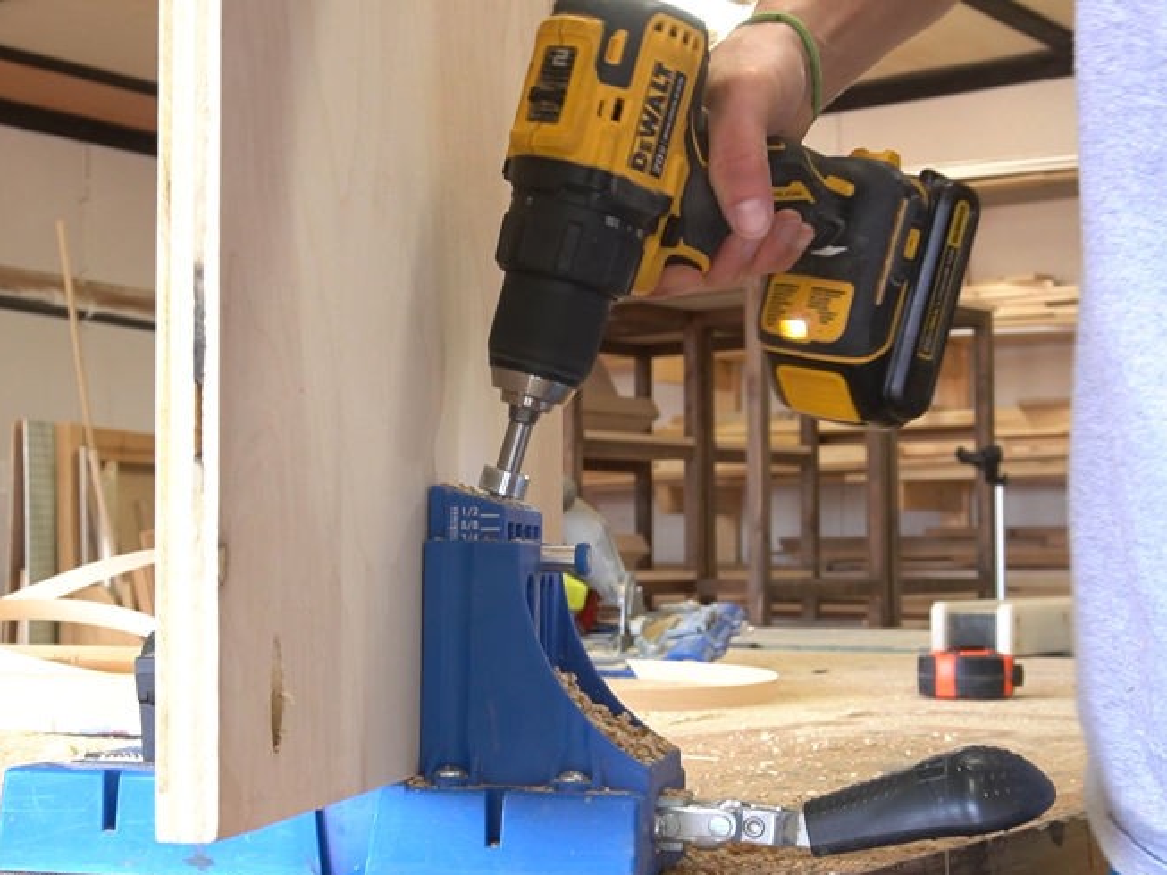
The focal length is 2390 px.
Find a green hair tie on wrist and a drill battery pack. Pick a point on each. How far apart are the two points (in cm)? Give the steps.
Green hair tie on wrist: at (805, 45), depth: about 99.5 cm
Drill battery pack: at (867, 288), depth: about 107.4 cm
Gap across the image: about 10.3 cm
Depth gap = 107.4 - 99.5 = 7.9 cm
Total distance = sqrt(gap across the image^2 + depth gap^2) = sqrt(10.3^2 + 7.9^2) = 13.0 cm
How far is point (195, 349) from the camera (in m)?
0.713
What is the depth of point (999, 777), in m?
0.799
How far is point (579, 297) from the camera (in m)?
0.881
